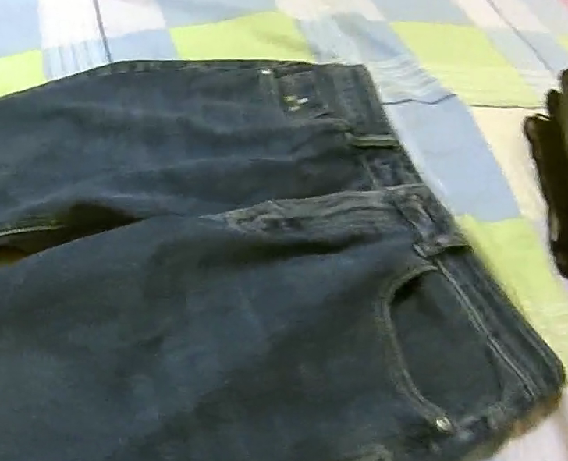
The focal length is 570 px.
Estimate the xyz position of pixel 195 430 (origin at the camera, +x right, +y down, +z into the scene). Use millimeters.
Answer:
(-52, 120, 334)

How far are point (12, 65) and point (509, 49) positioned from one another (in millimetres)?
604

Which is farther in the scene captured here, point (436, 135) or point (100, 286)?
point (436, 135)

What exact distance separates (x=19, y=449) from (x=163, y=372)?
4.05 inches

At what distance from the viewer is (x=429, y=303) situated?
0.426 meters

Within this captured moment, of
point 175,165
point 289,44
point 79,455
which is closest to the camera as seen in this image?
point 79,455

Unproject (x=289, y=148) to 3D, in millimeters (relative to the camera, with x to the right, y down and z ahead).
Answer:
(7, -71, 504)

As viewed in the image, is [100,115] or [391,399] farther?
[100,115]

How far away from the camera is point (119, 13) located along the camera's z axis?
2.123ft

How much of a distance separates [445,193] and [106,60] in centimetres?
36.1

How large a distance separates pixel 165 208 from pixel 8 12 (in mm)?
413

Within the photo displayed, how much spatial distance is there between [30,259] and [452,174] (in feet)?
1.233

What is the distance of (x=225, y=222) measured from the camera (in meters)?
0.430

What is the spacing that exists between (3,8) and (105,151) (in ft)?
1.106

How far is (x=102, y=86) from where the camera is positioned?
0.545 meters

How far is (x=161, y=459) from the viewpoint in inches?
12.61

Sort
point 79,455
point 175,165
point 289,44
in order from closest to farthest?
point 79,455 → point 175,165 → point 289,44

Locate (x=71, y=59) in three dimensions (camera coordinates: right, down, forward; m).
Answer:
(-0.214, -0.191, 0.583)

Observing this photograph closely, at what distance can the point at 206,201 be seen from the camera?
45.4cm

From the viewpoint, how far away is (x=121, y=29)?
0.625 metres

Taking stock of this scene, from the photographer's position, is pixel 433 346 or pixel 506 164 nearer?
pixel 433 346

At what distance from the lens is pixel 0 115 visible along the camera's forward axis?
51.1 cm

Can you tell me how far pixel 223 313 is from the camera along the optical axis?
387mm
